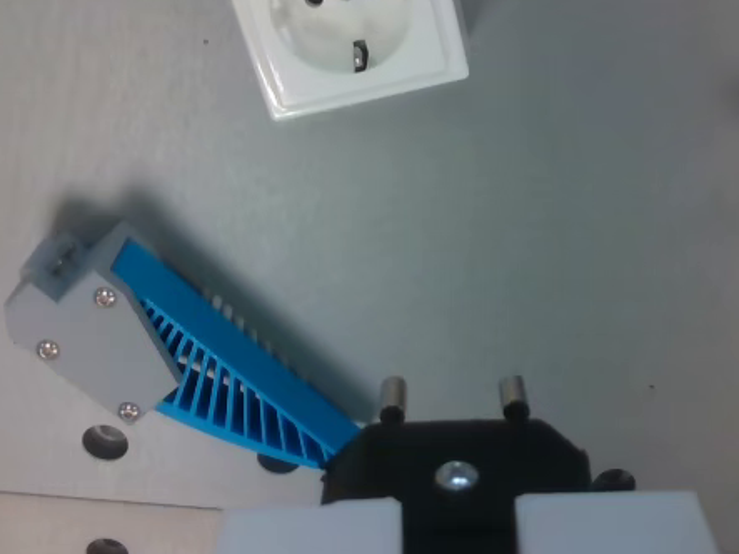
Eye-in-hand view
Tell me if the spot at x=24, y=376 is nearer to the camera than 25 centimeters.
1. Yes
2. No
2.
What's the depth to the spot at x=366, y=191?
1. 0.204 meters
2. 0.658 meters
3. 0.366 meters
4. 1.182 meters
3.
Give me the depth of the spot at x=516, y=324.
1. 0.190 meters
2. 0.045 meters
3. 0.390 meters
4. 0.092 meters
3.
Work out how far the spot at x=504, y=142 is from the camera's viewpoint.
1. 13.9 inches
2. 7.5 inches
1.
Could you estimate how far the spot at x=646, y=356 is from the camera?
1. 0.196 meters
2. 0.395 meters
2.
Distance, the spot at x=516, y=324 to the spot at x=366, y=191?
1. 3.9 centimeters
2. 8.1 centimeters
2.
